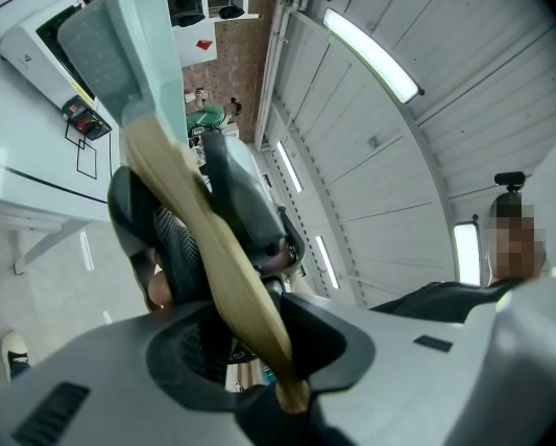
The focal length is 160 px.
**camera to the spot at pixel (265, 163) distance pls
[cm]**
It's roughly 405 centimeters from the lens.

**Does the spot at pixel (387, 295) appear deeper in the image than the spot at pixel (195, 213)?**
yes

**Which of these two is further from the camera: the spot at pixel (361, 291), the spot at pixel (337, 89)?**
Probably the spot at pixel (361, 291).

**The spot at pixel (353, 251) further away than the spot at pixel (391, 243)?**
yes

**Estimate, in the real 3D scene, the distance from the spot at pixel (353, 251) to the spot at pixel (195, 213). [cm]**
Estimated: 316 centimeters.

